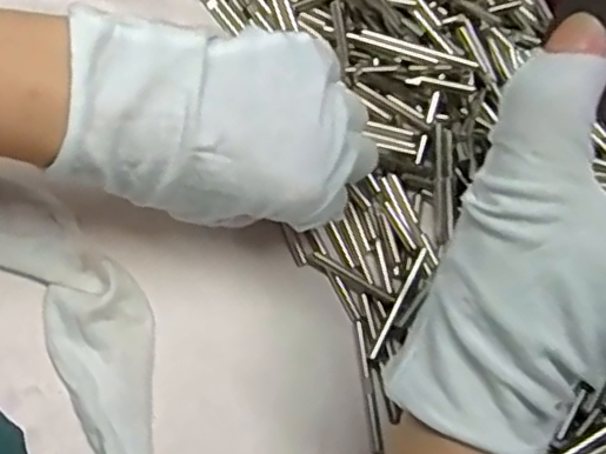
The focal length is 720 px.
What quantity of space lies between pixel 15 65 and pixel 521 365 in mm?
170

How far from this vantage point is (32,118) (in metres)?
0.212

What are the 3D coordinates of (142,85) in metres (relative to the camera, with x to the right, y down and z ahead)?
(-0.052, -0.046, 0.227)

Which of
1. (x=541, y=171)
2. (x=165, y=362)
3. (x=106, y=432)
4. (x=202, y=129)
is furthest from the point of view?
(x=165, y=362)

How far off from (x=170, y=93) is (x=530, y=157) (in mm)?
107

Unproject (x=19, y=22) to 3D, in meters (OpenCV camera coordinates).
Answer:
(-0.090, -0.066, 0.215)

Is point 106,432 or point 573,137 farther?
point 106,432

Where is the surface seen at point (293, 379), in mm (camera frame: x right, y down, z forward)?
(-6, 64, 309)

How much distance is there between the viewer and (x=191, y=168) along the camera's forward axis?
0.240m

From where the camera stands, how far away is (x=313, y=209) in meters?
0.265

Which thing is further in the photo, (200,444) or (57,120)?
(200,444)

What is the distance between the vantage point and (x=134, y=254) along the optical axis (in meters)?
0.305

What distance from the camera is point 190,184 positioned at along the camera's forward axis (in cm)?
24.4

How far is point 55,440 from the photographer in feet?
0.887

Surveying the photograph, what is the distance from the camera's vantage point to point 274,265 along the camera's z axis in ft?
1.052

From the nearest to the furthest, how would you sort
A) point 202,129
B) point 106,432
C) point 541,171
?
point 541,171 < point 202,129 < point 106,432

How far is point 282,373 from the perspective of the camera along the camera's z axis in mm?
309

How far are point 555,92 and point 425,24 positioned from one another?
0.162 meters

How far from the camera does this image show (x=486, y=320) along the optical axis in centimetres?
21.6

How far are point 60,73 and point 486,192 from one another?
0.425ft

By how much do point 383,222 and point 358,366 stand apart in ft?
0.210

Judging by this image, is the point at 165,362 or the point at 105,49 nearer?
the point at 105,49
